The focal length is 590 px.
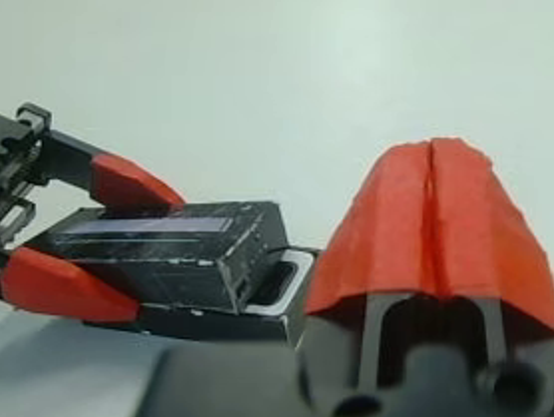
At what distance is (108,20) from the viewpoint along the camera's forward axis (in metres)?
0.71

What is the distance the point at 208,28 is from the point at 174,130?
219 mm

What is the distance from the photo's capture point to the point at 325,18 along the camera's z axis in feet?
2.09

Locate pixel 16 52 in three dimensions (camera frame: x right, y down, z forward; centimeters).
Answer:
(-24.8, -15.3, 66.6)

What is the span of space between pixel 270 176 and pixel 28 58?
35.8 cm

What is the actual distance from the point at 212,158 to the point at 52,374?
0.18 meters

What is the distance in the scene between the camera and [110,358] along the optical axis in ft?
0.98

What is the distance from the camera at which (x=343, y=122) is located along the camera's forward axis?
44.6 centimetres

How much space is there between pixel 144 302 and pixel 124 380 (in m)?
0.04

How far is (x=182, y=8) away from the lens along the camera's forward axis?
0.72m

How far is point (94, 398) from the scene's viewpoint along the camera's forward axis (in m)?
0.28

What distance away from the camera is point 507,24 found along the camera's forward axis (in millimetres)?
559

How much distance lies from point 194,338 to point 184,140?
0.21 metres

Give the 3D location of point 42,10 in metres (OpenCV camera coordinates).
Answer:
(-0.264, -0.230, 0.780)

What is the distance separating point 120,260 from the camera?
10.96 inches

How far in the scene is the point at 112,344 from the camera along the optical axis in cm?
30.6

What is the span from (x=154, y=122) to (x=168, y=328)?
0.785 feet

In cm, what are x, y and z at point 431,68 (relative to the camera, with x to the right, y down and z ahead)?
(13.2, -12.2, 50.2)
